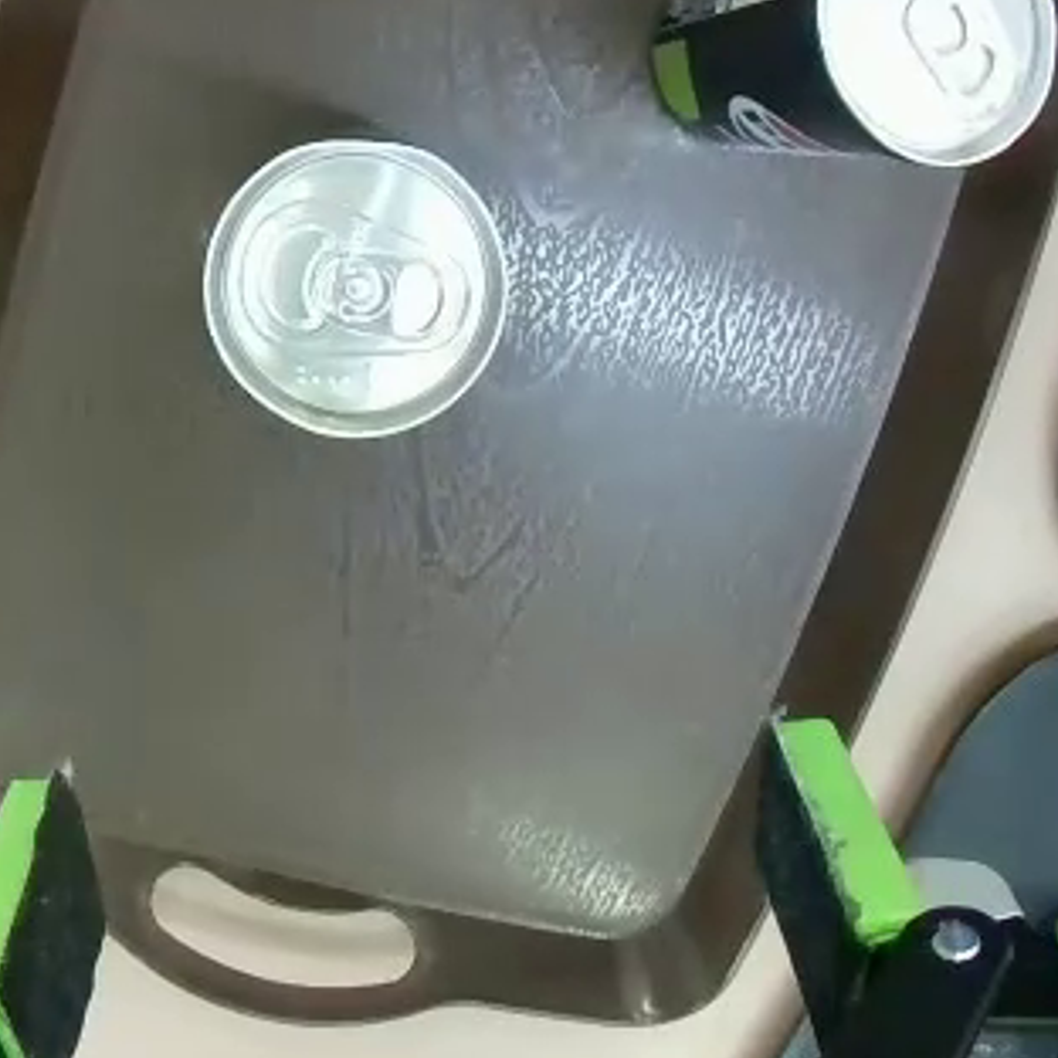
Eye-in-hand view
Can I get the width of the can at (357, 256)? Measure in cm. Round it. 5 cm
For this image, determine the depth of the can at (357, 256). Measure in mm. 207 mm
